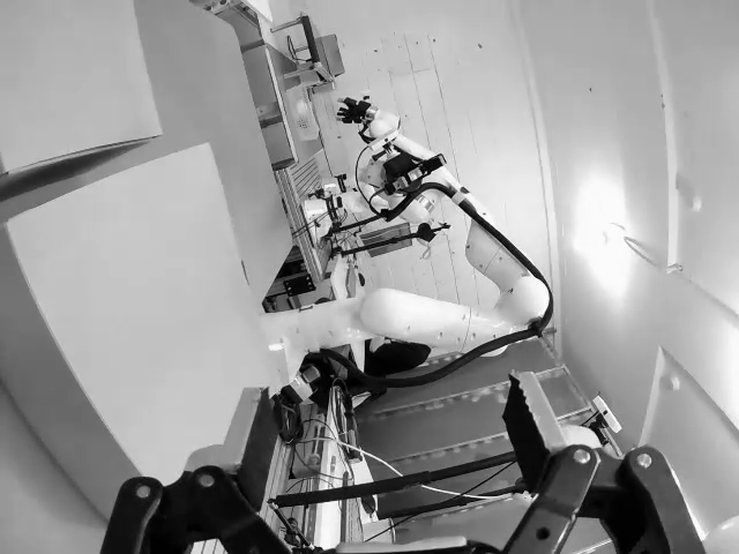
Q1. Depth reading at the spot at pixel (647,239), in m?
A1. 2.08

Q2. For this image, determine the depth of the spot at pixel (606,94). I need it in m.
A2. 2.07

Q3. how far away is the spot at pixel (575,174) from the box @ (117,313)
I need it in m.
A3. 3.13

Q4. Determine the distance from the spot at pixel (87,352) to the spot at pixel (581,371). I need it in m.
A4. 3.68

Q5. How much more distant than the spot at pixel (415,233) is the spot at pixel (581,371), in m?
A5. 0.79

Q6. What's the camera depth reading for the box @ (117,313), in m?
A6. 0.23

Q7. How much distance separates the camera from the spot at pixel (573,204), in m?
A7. 2.91

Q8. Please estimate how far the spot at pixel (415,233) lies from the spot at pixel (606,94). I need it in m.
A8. 1.49

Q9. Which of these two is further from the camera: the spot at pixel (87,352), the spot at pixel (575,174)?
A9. spot at pixel (575,174)

